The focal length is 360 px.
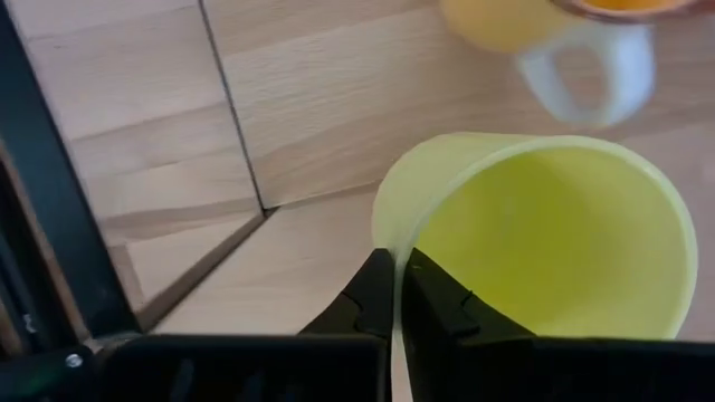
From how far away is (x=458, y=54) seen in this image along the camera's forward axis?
0.180 m

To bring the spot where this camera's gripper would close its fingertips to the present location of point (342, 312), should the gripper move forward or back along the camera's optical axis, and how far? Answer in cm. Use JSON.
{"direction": "back", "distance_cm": 4.3}

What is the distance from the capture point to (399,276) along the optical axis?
3.50 inches

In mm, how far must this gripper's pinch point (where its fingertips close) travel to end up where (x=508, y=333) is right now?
52

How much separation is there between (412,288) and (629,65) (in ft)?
0.359

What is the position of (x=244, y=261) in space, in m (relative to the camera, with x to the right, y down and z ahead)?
(-0.079, 0.039, 0.246)

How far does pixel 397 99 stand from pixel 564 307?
11.9 centimetres

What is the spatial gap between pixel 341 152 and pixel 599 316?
0.129m

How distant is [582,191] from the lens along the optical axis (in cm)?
13.0

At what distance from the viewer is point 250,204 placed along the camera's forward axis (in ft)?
0.783

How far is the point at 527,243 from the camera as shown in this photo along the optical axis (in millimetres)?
157

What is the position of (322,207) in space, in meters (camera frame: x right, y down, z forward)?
(-0.025, 0.002, 0.240)

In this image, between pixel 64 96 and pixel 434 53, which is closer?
pixel 434 53

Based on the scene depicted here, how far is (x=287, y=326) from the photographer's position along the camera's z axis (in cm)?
25.8

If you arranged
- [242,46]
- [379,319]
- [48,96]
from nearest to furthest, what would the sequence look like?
1. [379,319]
2. [242,46]
3. [48,96]

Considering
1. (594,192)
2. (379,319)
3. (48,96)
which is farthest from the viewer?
(48,96)

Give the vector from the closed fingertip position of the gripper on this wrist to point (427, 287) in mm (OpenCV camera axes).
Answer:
(4, -1, -31)

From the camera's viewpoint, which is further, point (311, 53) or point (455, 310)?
point (311, 53)

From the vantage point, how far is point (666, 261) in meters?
0.109

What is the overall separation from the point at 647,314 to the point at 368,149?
0.130 m

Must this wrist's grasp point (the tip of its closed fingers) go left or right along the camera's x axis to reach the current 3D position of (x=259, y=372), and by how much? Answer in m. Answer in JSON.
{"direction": "left", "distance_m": 0.020}

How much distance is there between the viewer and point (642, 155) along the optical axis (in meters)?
0.255

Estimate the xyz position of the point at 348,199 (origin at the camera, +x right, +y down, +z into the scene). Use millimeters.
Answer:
(-8, -4, 240)

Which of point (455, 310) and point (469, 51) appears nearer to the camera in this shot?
point (455, 310)

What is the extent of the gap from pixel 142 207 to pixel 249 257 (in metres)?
0.076

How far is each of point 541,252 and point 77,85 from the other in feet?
0.895

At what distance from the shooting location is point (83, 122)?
8.72 inches
